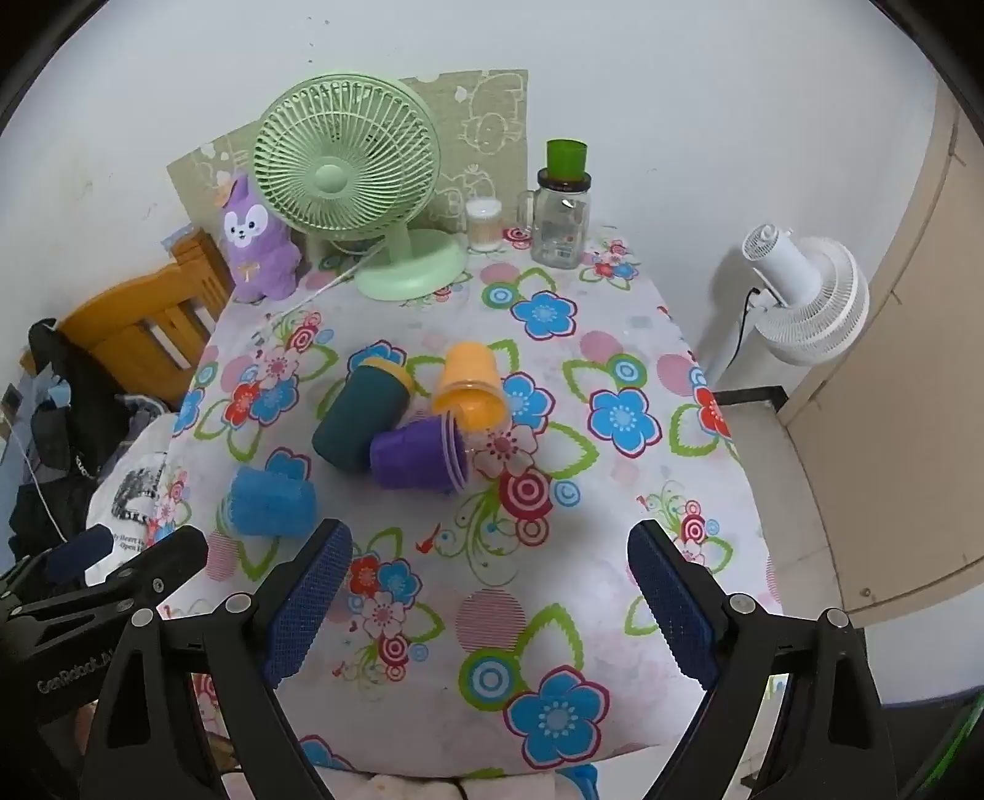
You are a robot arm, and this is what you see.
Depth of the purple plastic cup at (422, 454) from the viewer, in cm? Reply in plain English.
The range from the camera to the purple plastic cup at (422, 454) is 30.2 centimeters.

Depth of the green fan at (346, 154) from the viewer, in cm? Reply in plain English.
The range from the camera to the green fan at (346, 154) is 28.0 centimeters.

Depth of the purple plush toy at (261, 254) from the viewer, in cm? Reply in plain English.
The range from the camera to the purple plush toy at (261, 254) is 46.5 centimeters.

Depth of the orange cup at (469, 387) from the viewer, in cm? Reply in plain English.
The range from the camera to the orange cup at (469, 387) is 32.3 centimeters.

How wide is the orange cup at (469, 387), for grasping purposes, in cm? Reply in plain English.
The orange cup at (469, 387) has a width of 6.2 centimeters.

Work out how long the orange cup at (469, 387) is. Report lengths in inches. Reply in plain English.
Measured along its longest side, the orange cup at (469, 387) is about 3.5 inches.

